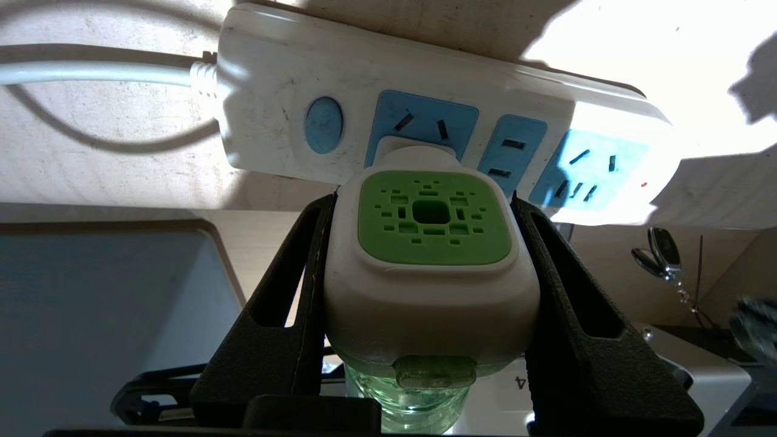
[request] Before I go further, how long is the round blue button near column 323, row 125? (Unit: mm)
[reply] 21 millimetres
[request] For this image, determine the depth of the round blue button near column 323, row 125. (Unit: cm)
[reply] 13.7 centimetres
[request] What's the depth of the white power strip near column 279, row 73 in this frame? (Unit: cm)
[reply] 12.5 centimetres
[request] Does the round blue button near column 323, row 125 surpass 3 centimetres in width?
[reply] nope
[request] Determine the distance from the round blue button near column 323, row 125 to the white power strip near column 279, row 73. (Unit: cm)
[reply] 2.2 centimetres
